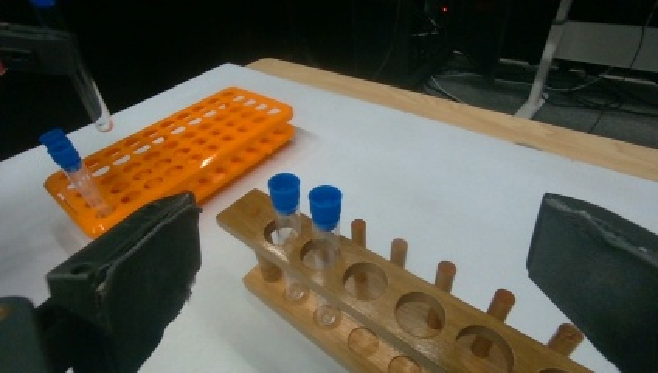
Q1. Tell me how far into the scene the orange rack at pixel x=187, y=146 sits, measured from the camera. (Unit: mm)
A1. around 357 mm

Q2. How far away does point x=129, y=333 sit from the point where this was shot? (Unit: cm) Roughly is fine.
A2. around 6 cm

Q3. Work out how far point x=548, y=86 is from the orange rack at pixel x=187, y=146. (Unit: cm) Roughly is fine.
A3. around 191 cm

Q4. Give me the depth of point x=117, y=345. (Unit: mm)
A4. around 58 mm

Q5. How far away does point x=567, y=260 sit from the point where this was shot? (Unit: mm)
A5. around 74 mm

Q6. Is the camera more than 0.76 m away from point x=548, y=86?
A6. yes

